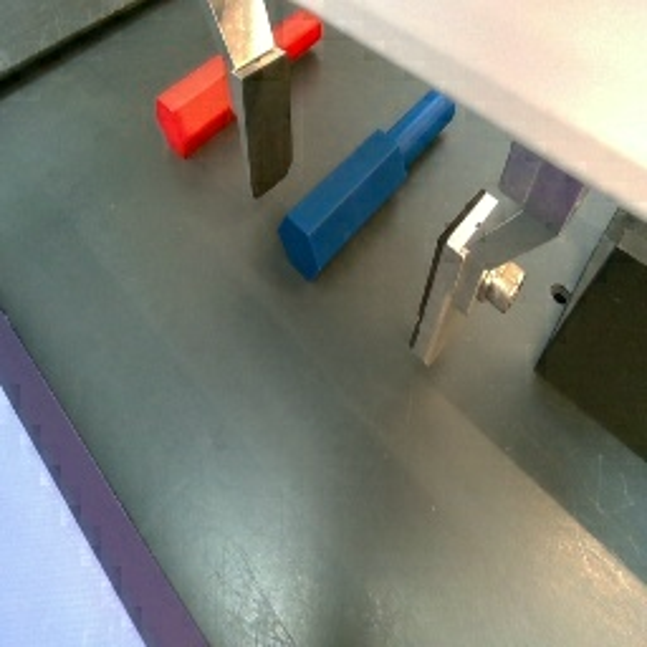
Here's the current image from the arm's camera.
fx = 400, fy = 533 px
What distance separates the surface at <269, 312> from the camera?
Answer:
15.2 cm.
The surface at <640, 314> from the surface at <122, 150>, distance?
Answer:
21.2 cm.
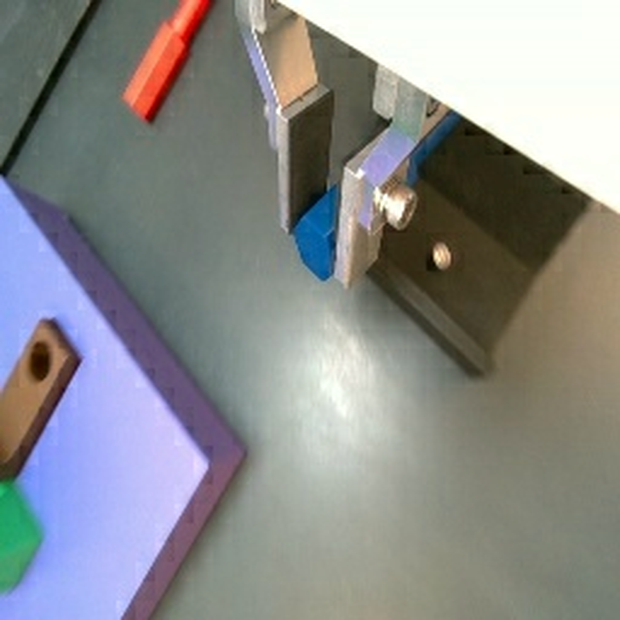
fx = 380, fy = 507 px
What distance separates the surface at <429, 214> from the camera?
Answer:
23.5 cm.
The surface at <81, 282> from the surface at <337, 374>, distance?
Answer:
17.5 cm.
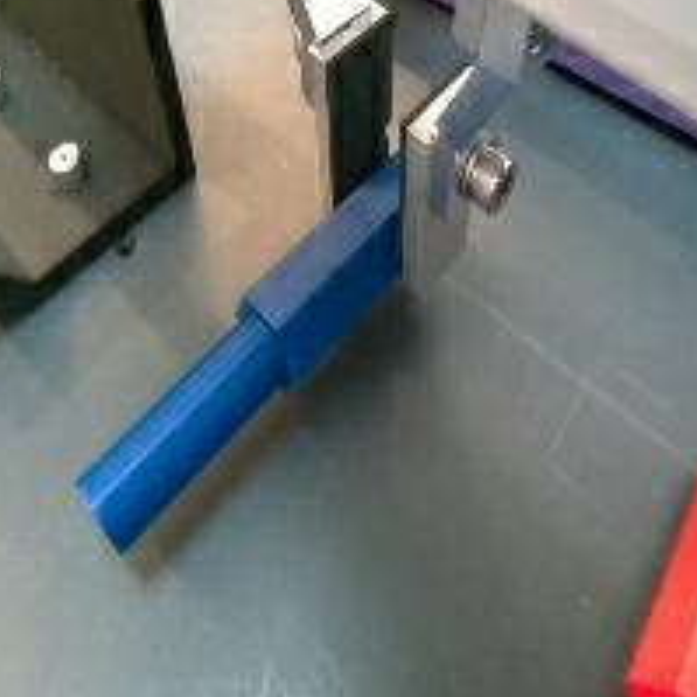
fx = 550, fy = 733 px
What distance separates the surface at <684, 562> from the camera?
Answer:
10.9 cm.
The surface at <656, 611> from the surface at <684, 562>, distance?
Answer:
1.0 cm.
